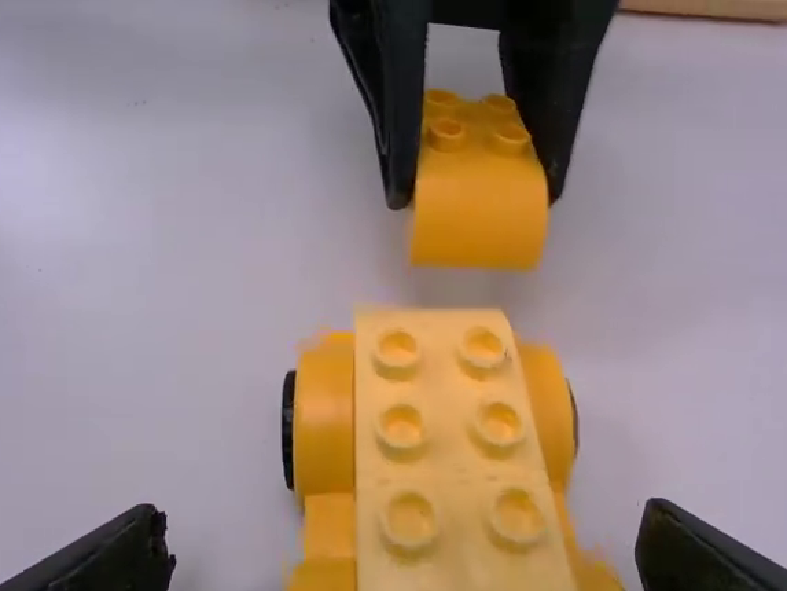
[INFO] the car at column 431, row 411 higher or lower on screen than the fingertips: Higher
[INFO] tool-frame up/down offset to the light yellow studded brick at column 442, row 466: Up 0.015 metres
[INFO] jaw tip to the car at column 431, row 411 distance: 0.022 metres
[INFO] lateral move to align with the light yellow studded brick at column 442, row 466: Right 0.007 metres
